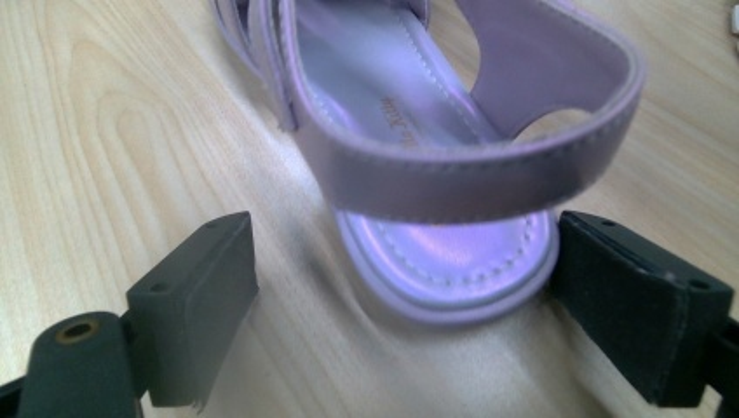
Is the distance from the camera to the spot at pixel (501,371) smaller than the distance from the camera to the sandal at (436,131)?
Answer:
Yes
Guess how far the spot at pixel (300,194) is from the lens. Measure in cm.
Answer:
11.6 centimeters
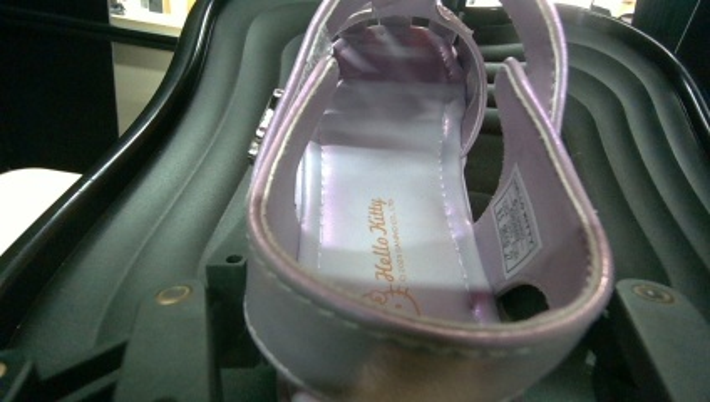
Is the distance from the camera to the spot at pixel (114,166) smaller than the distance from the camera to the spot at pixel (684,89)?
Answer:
Yes
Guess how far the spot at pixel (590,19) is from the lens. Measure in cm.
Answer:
22.3 centimeters
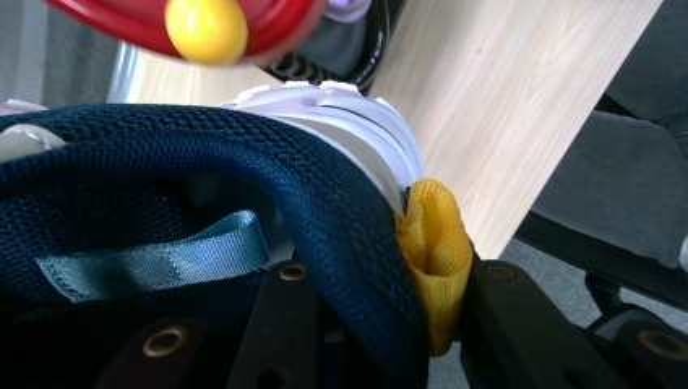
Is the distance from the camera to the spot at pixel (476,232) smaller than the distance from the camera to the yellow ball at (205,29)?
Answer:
No
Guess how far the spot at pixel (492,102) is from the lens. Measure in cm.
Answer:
43.6 centimeters
